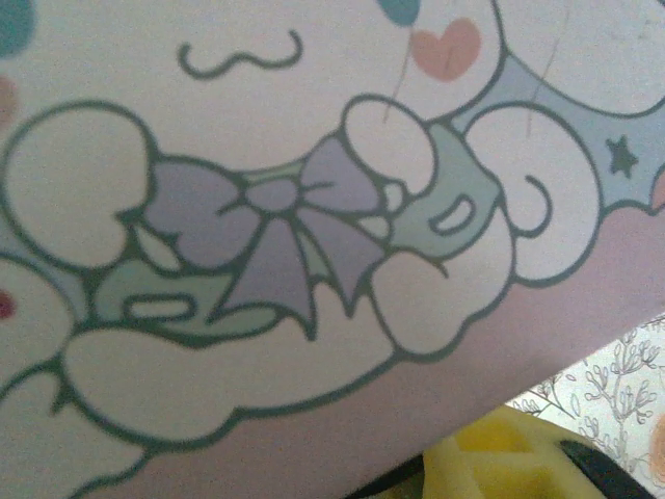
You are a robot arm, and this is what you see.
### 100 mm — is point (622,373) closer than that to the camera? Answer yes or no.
No.

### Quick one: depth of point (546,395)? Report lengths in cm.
Maybe 16.8 cm.

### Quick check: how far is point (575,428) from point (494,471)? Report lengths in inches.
Around 6.0 in, point to point.

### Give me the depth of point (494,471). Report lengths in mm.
Its depth is about 58 mm.

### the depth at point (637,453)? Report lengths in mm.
I'd estimate 195 mm.

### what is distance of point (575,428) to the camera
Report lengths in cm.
17.6 cm, roughly.

